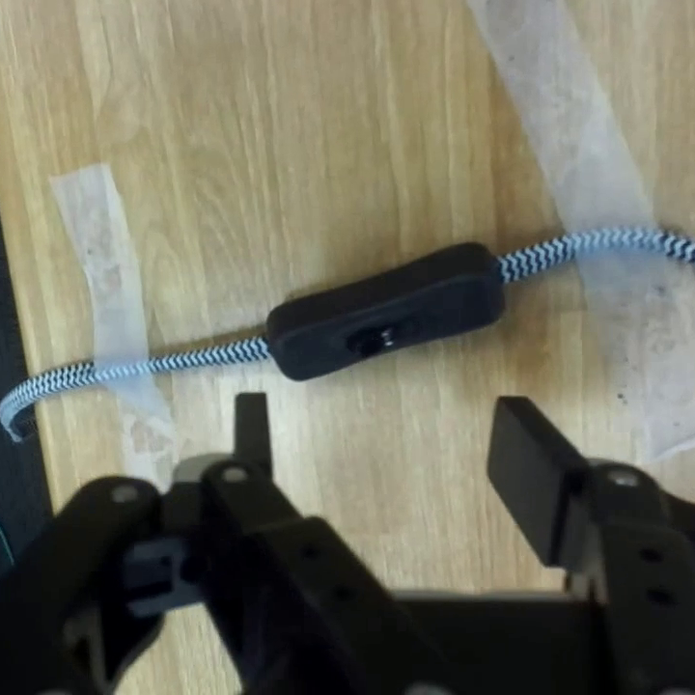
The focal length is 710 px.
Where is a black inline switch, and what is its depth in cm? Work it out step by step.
Location: (431, 300)
Opposite edges: (270, 347), (500, 276)
Size in pixels = sqrt((500 - 270)**2 + (347 - 276)**2) = 241 px
Actual size ~ 5.6 cm
Distance = focal length * actual size / size in pixels = 710 * 5.6 / 241 = 16.5 cm
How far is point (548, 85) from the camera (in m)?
0.17
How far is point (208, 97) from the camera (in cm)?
18.5
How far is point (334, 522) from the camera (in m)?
0.21
